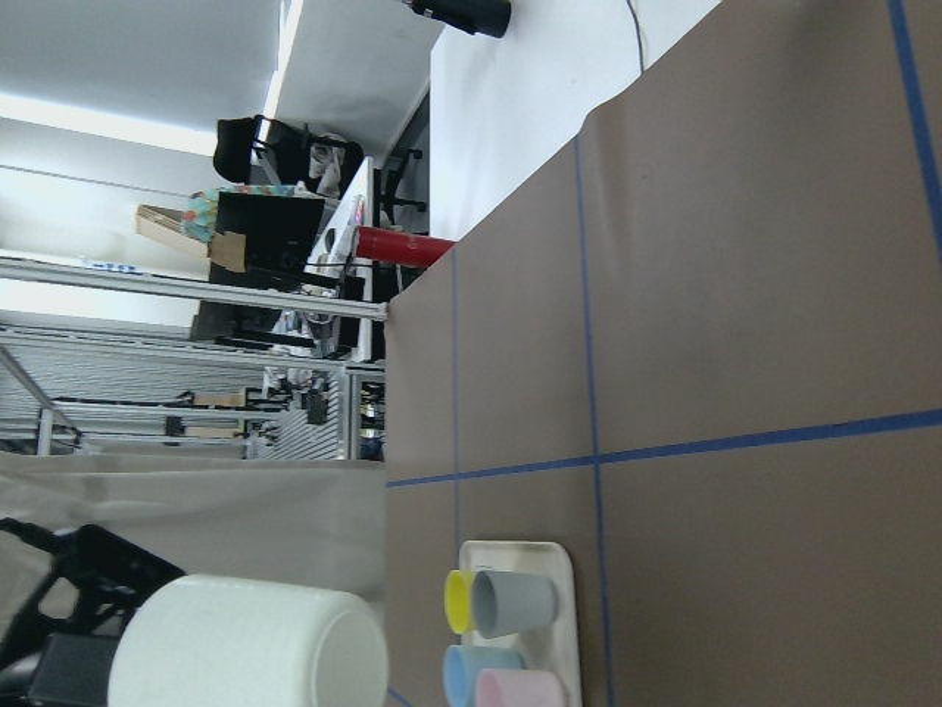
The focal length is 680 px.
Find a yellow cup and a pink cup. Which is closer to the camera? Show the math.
Yellow cup: at (459, 581), depth ≈ 86.8 cm
Pink cup: at (535, 685), depth ≈ 75.3 cm
Compare the depths: 75.3 < 86.8
Answer: pink cup
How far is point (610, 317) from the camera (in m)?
0.746
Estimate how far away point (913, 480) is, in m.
0.429
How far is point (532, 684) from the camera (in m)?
0.754
